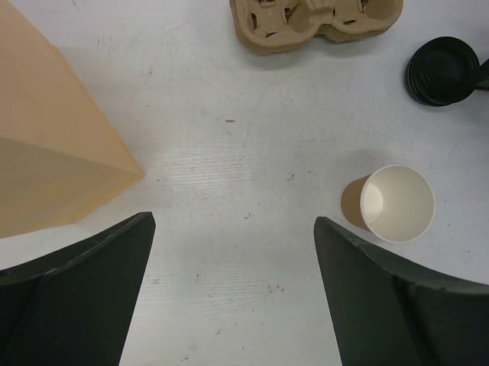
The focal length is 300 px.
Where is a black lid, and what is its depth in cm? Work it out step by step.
Position in the image: (440, 66)
Opposite edges: (435, 105), (448, 37)
Apparent size = √((448 − 435)² + (105 − 37)²) = 69 px
Physical size ≈ 9.4 cm
Distance from the camera = focal length × physical size / apparent size = 300 × 9.4 / 69 = 40.9 cm
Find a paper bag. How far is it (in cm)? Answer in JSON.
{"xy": [65, 162], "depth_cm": 20.3}
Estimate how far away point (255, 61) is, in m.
0.415
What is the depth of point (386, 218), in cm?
40.3
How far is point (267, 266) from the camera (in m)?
0.401
